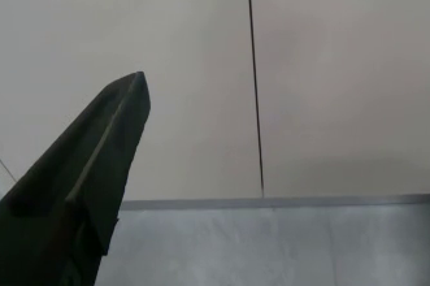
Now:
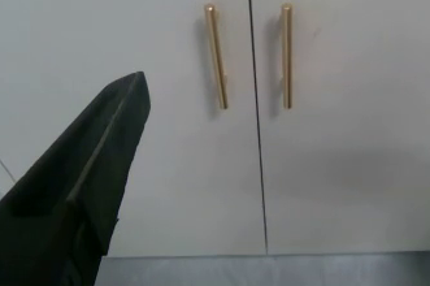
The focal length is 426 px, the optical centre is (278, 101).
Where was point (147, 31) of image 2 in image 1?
out of view
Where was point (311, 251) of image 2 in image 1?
[315, 191]
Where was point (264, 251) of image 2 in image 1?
[260, 194]
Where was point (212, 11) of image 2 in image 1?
out of view
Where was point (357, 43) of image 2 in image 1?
out of view
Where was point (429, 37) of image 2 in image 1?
out of view
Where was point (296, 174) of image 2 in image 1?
[299, 70]
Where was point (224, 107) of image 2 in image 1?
out of view
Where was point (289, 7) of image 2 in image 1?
out of view
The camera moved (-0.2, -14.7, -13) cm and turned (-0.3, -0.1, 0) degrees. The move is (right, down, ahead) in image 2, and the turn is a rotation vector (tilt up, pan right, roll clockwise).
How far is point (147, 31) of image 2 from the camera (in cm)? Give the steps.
Same point in image 1: out of view, so can't triangulate
Estimated depth: about 44.6 cm
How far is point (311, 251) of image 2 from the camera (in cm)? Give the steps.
Same point in image 1: (315, 191)
Lens distortion: small
Without the rotation = (315, 191) rotated by (0.3, 0.1, 0) degrees = (316, 189)
Parallax in y = 189 - 251 = -62 px
Pixels from centre = 189 - 101 = 88 px
Depth = (focal length * move down - pixels from centre * move ahead) / parallax = (426 * (-14.7) - 88 * (-13)) / (-62) = (-6262.2 - (-1144)) / (-62) = -5118.2 / (-62) = 82.6 cm
